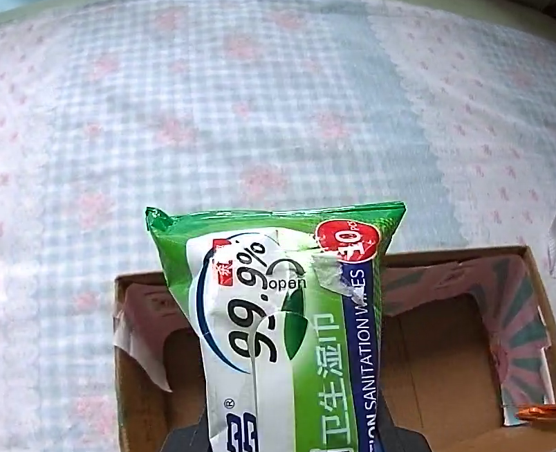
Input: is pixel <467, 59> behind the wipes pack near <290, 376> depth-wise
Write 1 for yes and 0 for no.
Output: 1
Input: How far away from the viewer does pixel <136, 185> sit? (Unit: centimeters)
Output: 40.8 centimetres from the camera.
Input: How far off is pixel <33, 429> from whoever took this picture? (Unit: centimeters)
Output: I'd estimate 28.9 centimetres.
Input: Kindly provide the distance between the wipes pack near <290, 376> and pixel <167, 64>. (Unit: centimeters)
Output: Somewhere around 48.6 centimetres.
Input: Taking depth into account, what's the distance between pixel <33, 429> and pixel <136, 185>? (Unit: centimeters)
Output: My estimate is 24.9 centimetres.
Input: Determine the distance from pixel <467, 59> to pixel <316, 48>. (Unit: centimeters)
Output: roughly 23.1 centimetres
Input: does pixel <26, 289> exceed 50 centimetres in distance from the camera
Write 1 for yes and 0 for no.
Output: 0
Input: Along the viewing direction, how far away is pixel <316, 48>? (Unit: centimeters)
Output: Looks like 52.7 centimetres.
